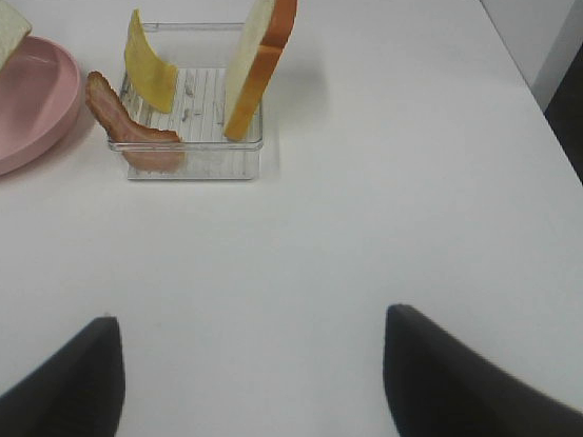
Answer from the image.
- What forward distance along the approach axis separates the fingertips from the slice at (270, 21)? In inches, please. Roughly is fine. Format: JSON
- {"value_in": 13}
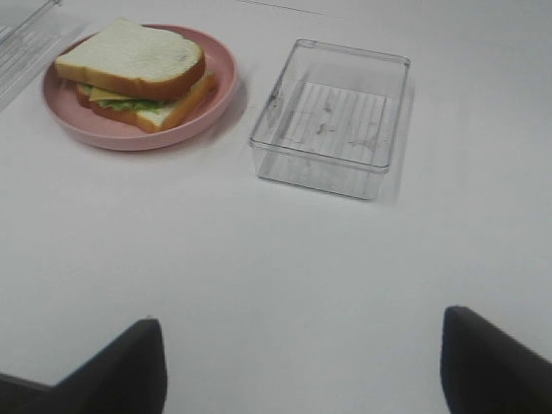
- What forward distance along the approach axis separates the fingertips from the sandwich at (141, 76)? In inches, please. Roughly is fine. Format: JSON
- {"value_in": 16}
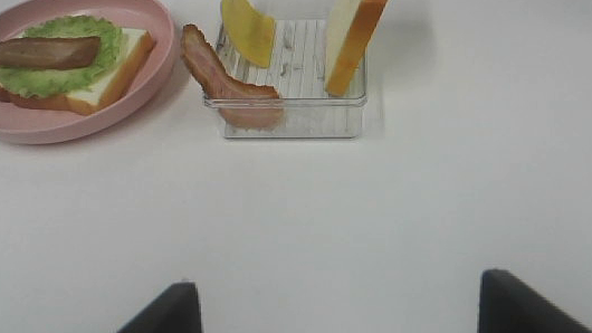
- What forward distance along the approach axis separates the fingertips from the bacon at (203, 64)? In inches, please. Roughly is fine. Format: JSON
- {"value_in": 13}
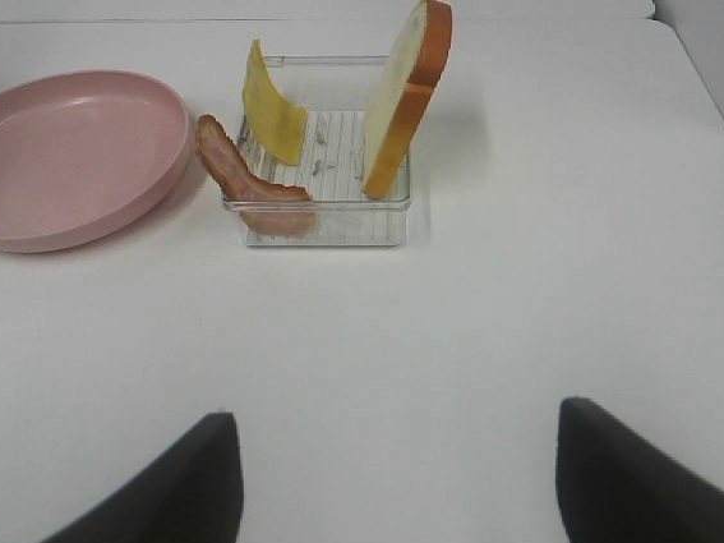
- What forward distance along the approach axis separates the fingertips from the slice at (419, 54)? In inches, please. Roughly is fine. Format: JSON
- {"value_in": 13}
